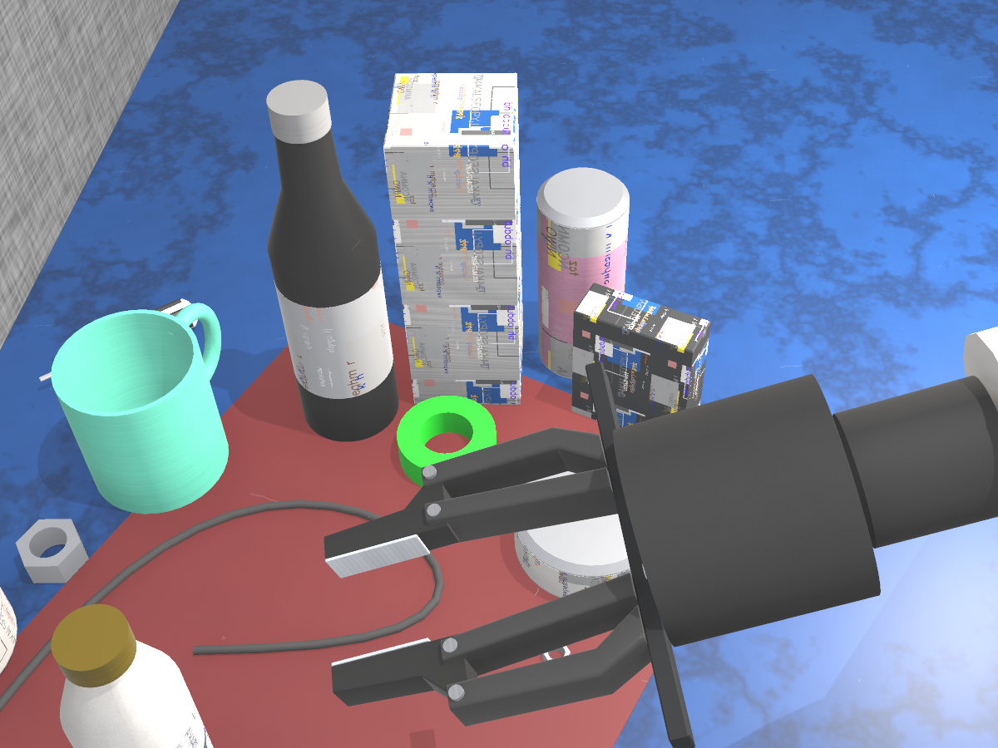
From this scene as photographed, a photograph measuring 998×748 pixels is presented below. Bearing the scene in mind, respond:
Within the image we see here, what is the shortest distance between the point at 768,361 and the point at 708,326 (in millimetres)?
114

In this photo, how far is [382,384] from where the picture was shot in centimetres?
75.2

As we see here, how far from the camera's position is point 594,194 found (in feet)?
2.351

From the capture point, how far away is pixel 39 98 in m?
1.427

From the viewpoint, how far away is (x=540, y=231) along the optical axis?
0.727m

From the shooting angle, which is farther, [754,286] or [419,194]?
[754,286]

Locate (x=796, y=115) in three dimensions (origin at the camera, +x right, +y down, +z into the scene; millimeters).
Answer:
(232, -202, 983)

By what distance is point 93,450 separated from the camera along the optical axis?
0.703 m

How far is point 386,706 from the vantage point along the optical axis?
650mm

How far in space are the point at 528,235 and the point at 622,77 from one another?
0.207m

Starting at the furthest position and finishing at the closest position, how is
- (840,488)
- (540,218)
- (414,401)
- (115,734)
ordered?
(414,401) → (540,218) → (115,734) → (840,488)

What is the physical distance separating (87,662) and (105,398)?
299mm

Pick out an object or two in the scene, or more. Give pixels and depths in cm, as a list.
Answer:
- can [576,253]: 71.8 cm

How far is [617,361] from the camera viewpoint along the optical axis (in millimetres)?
729

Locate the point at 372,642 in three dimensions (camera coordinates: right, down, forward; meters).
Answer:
(-0.068, 0.144, 0.676)

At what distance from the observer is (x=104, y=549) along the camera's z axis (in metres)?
0.723

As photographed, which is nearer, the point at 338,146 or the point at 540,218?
the point at 540,218

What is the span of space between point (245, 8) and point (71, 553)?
0.590 meters
